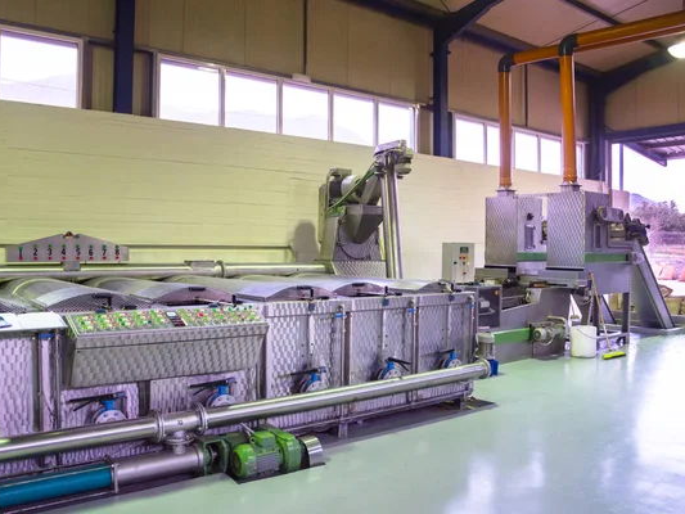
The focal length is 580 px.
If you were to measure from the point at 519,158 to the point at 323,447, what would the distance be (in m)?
9.79

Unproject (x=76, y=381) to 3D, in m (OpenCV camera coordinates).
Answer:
(-1.41, 0.66, 3.03)

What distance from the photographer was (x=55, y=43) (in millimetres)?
6737

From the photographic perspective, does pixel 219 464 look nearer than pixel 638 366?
Yes

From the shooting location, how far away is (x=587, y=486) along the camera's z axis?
3251mm

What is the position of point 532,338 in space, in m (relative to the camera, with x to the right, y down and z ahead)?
(2.38, 1.02, 7.25)

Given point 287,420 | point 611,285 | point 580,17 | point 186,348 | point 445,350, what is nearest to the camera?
point 186,348

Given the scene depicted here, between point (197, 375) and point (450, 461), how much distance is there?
1.66 metres

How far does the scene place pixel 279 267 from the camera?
248 inches

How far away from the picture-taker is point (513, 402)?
5053 millimetres

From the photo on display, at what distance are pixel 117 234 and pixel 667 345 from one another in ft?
24.5

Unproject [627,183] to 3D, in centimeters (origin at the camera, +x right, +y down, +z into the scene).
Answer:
(705, -183, 1435)

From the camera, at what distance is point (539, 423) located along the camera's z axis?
4444 mm

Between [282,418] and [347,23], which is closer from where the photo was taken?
[282,418]

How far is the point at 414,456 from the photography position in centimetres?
369

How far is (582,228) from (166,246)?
212 inches

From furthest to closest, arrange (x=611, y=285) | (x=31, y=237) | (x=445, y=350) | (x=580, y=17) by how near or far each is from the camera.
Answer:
(x=580, y=17)
(x=611, y=285)
(x=31, y=237)
(x=445, y=350)

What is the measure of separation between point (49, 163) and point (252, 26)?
3629 millimetres

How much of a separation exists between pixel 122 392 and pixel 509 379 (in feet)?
13.4

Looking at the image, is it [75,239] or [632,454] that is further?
[75,239]

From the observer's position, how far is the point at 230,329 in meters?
3.38

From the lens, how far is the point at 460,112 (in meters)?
10.9

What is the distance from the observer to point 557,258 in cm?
802
